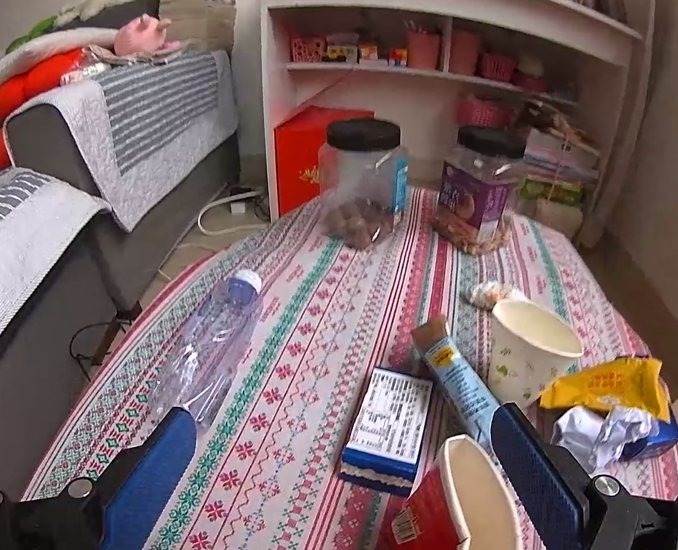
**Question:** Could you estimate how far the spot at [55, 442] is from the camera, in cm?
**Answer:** 24.1cm.

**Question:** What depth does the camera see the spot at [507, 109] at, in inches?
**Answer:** Roughly 40.0in from the viewpoint.

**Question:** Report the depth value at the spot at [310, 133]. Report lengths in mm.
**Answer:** Roughly 953mm.

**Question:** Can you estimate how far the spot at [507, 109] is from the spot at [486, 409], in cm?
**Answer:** 110.4cm or so.

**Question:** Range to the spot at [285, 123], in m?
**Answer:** Approximately 0.988m.

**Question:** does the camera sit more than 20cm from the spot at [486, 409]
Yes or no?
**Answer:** yes

